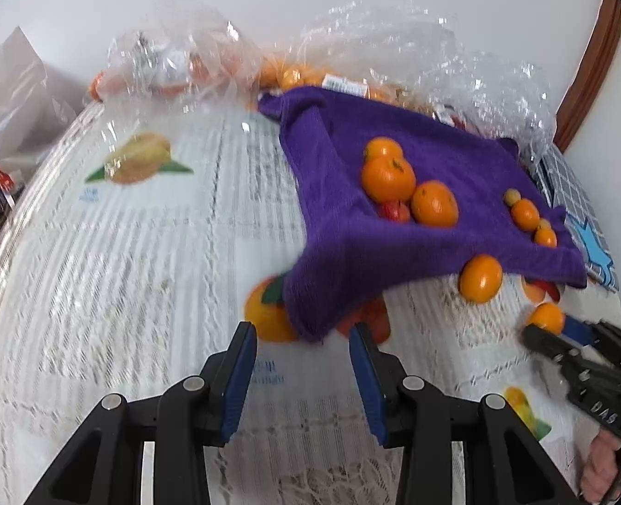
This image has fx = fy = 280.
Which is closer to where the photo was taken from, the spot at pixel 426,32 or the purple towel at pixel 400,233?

The purple towel at pixel 400,233.

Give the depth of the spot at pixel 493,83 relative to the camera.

0.326 meters.

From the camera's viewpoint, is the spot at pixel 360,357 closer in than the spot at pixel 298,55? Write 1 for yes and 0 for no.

1

